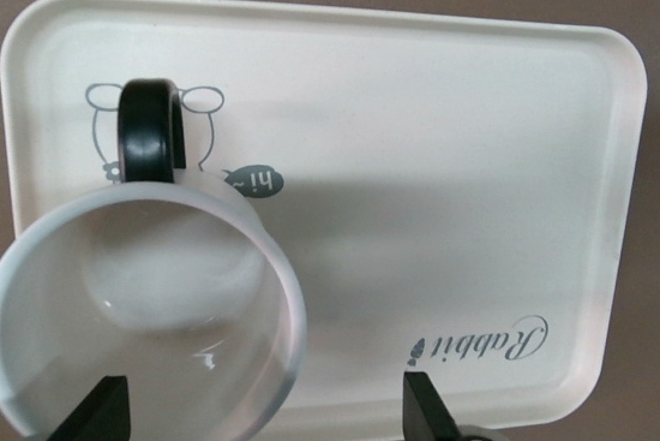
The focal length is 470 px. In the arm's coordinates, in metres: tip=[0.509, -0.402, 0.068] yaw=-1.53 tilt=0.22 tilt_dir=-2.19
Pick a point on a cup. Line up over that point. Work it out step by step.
Cup: pixel (144, 335)
Where the gripper would land: (267, 379)
Gap right in the image ≈ -0.052 m
Gap up in the image ≈ -0.010 m, ignoring height (the point only appears above the landing spot because of the viewpoint)
Image right, in the arm's axes = (cos(yaw), sin(yaw)) = (cos(-1.53), sin(-1.53)) = (0.041, -0.999)
Image up, in the arm's axes = (-sin(yaw), cos(yaw)) = (0.999, 0.041)
Move = gap right × image right + gap up × image up = -0.052 × (0.041, -0.999) + (-0.010) × (0.999, 0.041) = (-0.012, 0.052) m
Goal = tip + move = (0.509, -0.402) + (-0.012, 0.052) = (0.497, -0.350) m
Length of the move = √((-0.012)² + 0.052²) = 0.053 m
Lined up before the move (within 0.02 m)? 0.053 ≥ 0.02, so no
